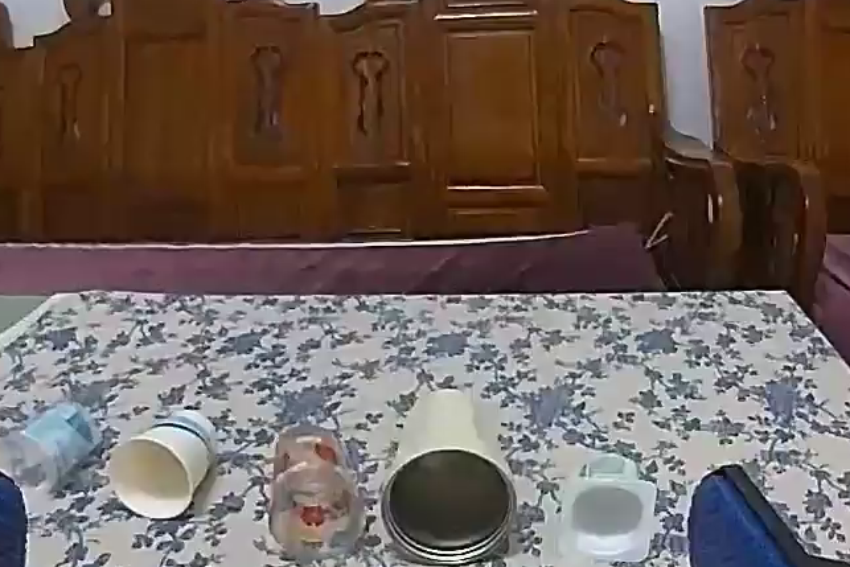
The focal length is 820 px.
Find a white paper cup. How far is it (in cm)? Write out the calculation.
Pixel: (161, 465)
Edge pixels: (123, 439), (201, 482)
Apparent size = sqrt((201 - 123)^2 + (482 - 439)^2) = 89 px
Physical size ≈ 6.8 cm
Distance from the camera = focal length * physical size / apparent size = 820 * 6.8 / 89 = 62.7 cm
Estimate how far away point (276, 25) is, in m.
1.691
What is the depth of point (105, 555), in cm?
54.9
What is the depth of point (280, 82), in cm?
169.6
